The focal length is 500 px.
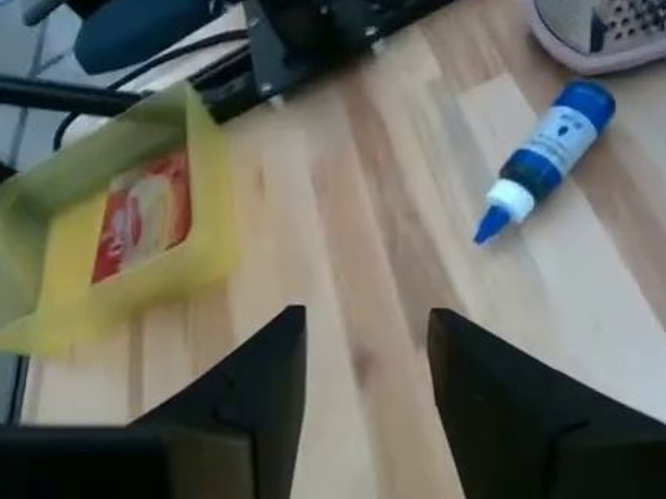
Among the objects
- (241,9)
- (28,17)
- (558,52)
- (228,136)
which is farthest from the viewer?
(28,17)

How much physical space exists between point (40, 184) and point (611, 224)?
52.5 centimetres

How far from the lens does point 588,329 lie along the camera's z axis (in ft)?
0.921

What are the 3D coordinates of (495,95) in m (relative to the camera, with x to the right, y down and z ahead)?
(0.122, -0.116, 0.376)

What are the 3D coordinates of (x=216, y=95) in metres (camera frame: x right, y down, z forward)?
(-0.116, -0.153, 0.491)

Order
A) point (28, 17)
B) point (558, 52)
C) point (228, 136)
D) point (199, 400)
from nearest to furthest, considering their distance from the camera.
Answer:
point (199, 400) < point (558, 52) < point (228, 136) < point (28, 17)

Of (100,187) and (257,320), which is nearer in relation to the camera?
(257,320)

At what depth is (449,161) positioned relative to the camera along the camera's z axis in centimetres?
36.8

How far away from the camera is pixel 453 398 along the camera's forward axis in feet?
0.292

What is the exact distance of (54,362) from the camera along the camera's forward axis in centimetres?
45.5

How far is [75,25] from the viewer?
294.9cm

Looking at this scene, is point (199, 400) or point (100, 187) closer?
point (199, 400)

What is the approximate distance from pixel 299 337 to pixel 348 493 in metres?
0.243

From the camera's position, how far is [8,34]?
10.990ft

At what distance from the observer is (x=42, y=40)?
306.7 centimetres

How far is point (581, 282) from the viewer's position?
0.963ft

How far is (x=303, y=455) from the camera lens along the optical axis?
12.52 inches

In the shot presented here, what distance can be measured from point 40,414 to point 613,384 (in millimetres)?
445

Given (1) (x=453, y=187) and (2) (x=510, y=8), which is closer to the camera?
(1) (x=453, y=187)

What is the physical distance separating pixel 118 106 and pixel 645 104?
0.434 metres

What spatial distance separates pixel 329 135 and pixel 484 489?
1.247 feet

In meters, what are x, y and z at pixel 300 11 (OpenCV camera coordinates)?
(-0.028, -0.205, 0.424)

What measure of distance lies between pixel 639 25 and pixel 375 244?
0.215m
